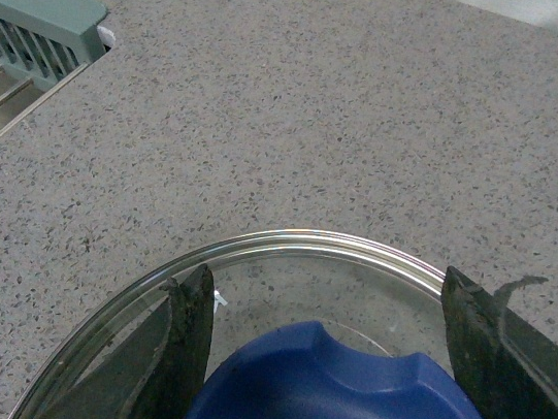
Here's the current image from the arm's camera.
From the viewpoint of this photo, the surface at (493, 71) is 10.8 in away.
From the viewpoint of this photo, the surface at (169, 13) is 11.7 in away.
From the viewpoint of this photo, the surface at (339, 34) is 11.4 in away.
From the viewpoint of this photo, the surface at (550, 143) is 9.3 in away.
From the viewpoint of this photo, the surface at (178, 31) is 11.2 in away.
